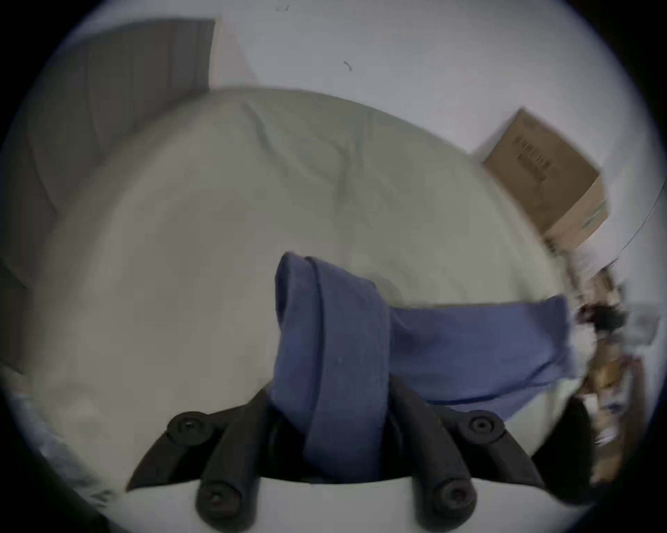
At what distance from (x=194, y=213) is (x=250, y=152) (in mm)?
169

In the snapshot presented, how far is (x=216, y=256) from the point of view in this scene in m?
0.181

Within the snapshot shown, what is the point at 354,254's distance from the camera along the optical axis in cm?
22.0

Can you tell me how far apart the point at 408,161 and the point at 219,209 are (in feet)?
1.434

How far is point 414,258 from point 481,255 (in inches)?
6.71

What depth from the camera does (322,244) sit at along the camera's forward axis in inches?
8.55

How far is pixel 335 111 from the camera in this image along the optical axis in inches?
22.44

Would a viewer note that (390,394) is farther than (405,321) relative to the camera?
No

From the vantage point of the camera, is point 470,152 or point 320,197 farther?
point 470,152

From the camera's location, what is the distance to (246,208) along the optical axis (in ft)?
0.731

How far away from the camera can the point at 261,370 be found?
0.454 feet

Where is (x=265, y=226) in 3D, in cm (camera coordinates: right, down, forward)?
(-7.7, -4.7, 21.4)

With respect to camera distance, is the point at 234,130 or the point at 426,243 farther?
the point at 234,130

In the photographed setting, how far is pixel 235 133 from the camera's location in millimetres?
331

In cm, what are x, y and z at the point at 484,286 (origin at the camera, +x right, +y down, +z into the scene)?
(23.6, 3.0, 25.0)

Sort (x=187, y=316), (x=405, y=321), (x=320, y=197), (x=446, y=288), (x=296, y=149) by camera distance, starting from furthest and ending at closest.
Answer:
(x=296, y=149) → (x=320, y=197) → (x=446, y=288) → (x=405, y=321) → (x=187, y=316)

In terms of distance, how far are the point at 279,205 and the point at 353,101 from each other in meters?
0.816

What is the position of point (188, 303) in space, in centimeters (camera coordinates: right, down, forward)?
(-13.5, 3.4, 15.0)

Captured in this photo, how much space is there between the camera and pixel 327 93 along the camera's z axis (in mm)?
648

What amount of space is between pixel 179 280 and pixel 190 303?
31 millimetres

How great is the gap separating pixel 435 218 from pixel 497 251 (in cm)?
17.9

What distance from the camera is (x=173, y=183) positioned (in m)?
0.222

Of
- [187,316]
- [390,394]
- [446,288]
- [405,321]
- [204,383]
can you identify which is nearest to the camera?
[390,394]
